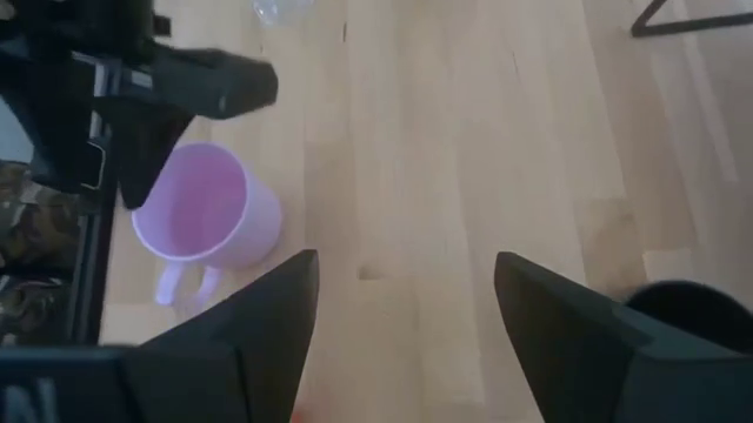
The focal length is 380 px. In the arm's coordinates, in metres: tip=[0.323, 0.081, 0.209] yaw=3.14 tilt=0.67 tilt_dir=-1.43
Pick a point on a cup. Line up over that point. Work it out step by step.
Cup: at (207, 221)
Where the gripper would land: (420, 312)
Error right in the picture ≈ -0.178 m
Error up in the picture ≈ 0.075 m
Picture right, in the arm's axes = (cos(yaw), sin(yaw)) = (cos(3.14), sin(3.14)) = (-1.000, 0.002)
Picture up, in the arm's axes = (-sin(yaw), cos(yaw)) = (-0.002, -1.000)
Move = error right * picture right + error up * picture up = -0.178 * (-1.000, 0.002) + 0.075 * (-0.002, -1.000) = (0.178, -0.075) m
Goal = tip + move = (0.323, 0.081) + (0.178, -0.075) = (0.501, 0.006) m
Distance to move = sqrt(0.178^2 + (-0.075)^2) = 0.193 m
Lined up before the move (within 0.02 m)? 0.193 >= 0.02, so no
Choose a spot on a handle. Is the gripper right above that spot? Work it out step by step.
Handle: at (171, 276)
Where the gripper would land: (420, 312)
Error right in the picture ≈ -0.162 m
Error up in the picture ≈ 0.019 m
Picture right, in the arm's axes = (cos(yaw), sin(yaw)) = (cos(3.14), sin(3.14)) = (-1.000, 0.002)
Picture up, in the arm's axes = (-sin(yaw), cos(yaw)) = (-0.002, -1.000)
Move = error right * picture right + error up * picture up = -0.162 * (-1.000, 0.002) + 0.019 * (-0.002, -1.000) = (0.162, -0.019) m
Goal = tip + move = (0.323, 0.081) + (0.162, -0.019) = (0.485, 0.062) m
Distance to move = sqrt(0.162^2 + (-0.019)^2) = 0.163 m
Lined up (within 0.02 m)? 0.163 >= 0.02, so no
